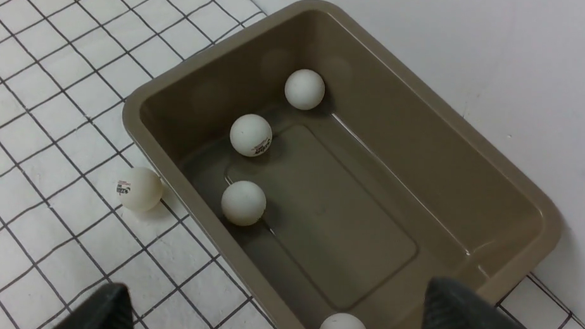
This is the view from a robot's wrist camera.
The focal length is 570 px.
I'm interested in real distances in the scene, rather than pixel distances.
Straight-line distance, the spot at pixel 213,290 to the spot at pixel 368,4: 0.288 metres.
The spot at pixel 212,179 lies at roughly 0.544 metres from the camera.
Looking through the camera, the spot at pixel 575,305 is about 0.506 metres away.
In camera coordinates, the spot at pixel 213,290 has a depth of 0.488 metres.
